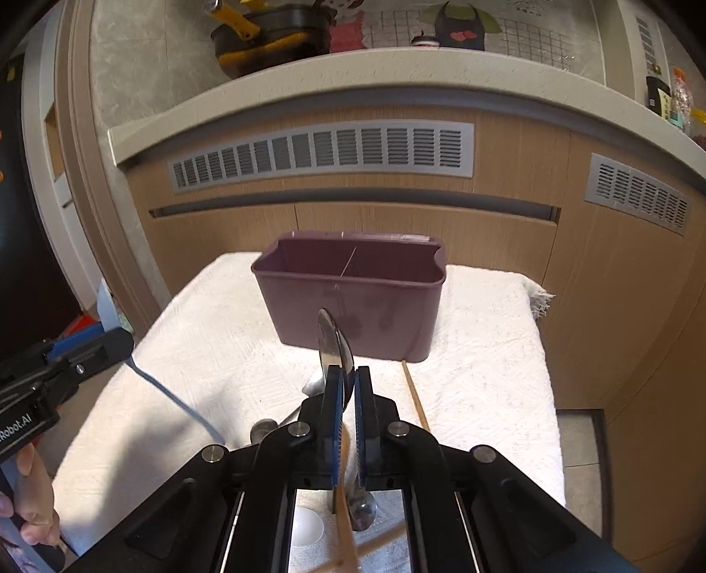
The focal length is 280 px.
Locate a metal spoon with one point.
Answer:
(333,342)

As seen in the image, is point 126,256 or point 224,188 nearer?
point 224,188

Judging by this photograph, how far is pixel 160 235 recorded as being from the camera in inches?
23.62

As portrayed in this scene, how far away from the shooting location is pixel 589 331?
1.367ft

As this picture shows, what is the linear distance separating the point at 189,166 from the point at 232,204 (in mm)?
132

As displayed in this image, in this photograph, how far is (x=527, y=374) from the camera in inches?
9.85

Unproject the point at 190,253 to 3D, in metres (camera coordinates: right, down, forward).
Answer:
(-0.399, -0.085, 0.606)

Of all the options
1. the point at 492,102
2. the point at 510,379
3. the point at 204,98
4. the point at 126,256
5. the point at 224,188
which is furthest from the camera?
the point at 126,256

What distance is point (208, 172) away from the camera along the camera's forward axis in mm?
462

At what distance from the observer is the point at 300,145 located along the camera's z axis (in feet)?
1.299

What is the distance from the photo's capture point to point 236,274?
18.27 inches

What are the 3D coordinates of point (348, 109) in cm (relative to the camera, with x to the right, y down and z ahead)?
(-0.6, -25.6, 34.6)

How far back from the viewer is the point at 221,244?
55.9cm

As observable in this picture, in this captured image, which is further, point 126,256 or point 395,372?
point 126,256

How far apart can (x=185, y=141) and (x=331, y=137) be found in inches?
12.32

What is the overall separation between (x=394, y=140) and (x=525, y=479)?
0.402 metres

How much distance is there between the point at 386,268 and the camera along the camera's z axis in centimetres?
31.0

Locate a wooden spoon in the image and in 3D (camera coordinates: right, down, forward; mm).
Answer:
(346,528), at (-4, 181, 152)

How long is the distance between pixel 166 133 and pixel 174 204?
0.586 feet
